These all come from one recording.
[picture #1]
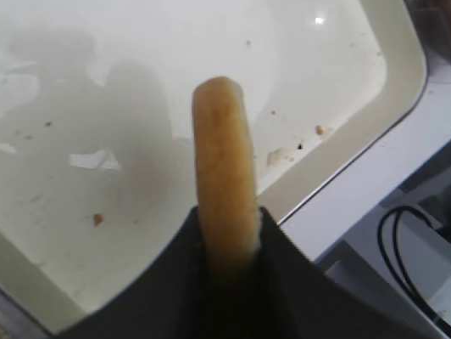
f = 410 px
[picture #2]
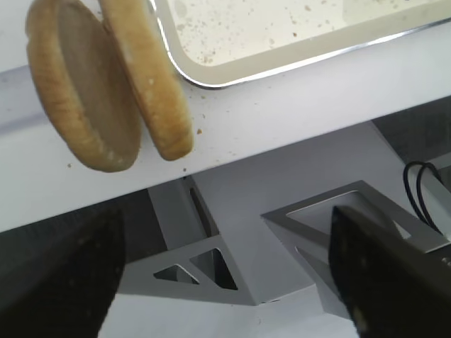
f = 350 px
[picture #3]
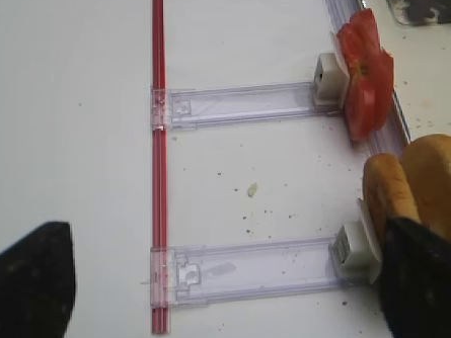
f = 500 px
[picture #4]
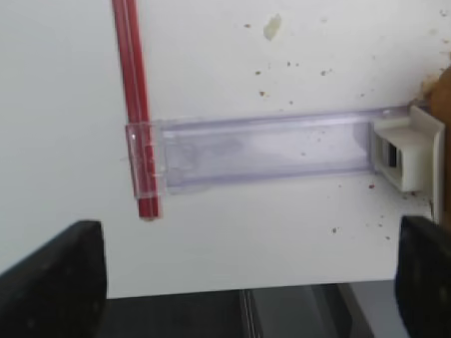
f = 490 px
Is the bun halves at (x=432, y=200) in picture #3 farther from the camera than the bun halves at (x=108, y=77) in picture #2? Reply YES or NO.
YES.

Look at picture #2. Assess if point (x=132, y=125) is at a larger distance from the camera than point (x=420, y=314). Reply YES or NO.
YES.

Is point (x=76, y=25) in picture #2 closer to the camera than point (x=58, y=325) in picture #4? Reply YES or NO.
NO.

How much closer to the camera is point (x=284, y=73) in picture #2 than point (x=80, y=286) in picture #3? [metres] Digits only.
0.101

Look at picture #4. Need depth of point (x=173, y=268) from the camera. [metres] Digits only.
0.275

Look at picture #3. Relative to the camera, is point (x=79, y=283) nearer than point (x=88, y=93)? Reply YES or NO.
YES.

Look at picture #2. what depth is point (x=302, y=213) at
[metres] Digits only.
0.473

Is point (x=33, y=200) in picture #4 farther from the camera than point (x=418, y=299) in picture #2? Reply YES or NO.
YES.

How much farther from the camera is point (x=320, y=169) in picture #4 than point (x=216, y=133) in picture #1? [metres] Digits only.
0.159

